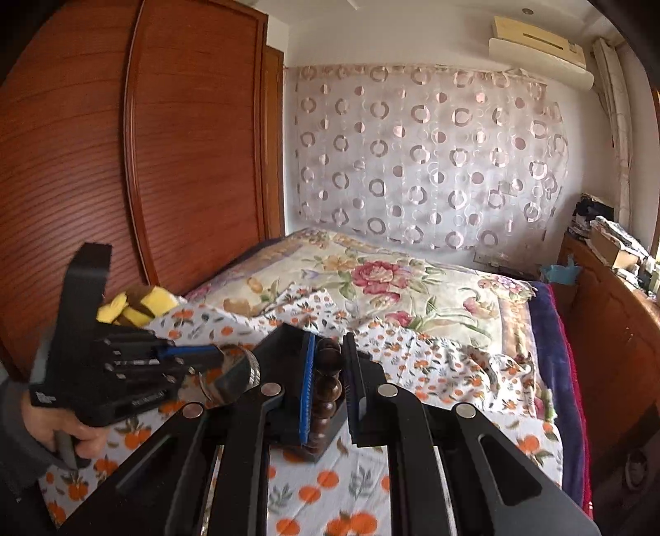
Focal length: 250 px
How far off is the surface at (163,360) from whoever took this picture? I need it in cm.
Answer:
Approximately 16.6 centimetres
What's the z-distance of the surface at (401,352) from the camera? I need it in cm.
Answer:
Approximately 70.8 centimetres
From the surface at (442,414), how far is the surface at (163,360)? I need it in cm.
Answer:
Approximately 19.8 centimetres
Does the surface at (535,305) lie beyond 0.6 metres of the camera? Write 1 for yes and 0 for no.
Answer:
1
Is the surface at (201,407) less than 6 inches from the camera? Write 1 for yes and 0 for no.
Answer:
1
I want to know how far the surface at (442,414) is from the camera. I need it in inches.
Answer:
Approximately 2.7 inches
